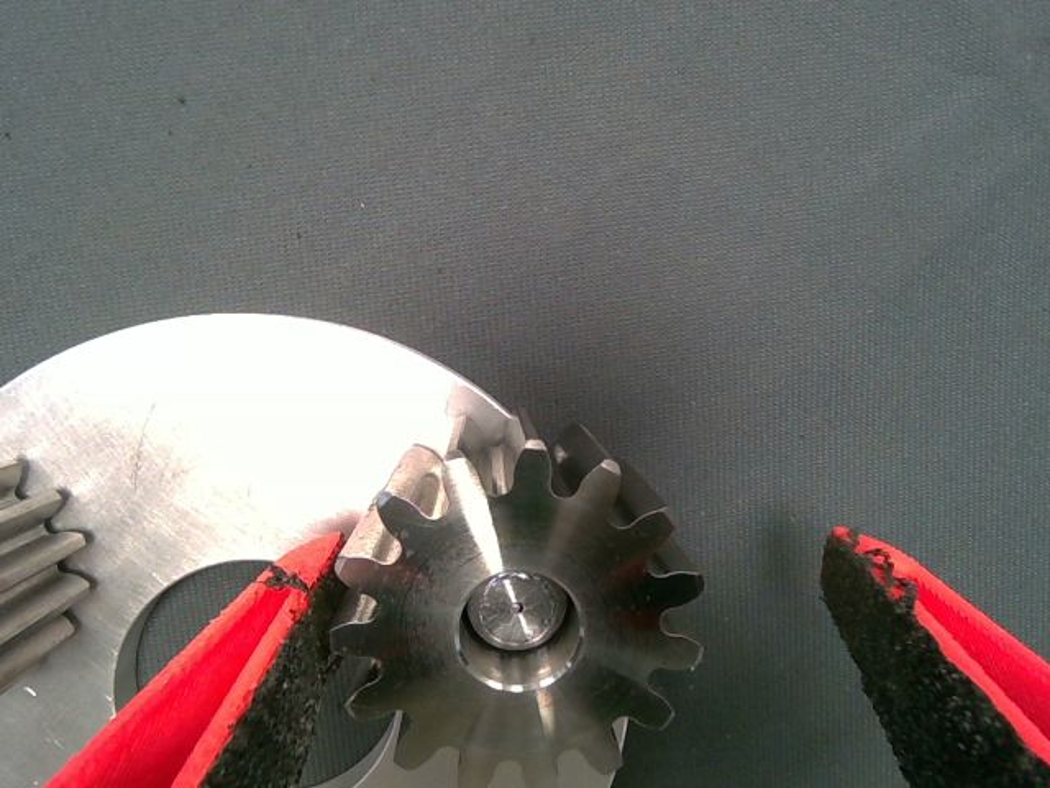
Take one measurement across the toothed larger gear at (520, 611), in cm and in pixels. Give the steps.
Real size ≈ 4.7 cm
Edges: (333, 633), (698, 592)
Size in the image = √((698 - 333)² + (633 - 592)²) = 367 px
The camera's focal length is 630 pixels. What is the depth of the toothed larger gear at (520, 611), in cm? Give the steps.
Distance = focal length · real size / size in the image = 630 · 4.7 / 367 = 8.1 cm
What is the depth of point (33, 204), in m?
0.107
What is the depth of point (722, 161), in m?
0.118
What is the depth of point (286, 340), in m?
0.106
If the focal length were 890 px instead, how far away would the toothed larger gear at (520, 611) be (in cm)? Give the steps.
Distance = focal length · real size / size in the image = 890 · 4.7 / 367 = 11.4 cm
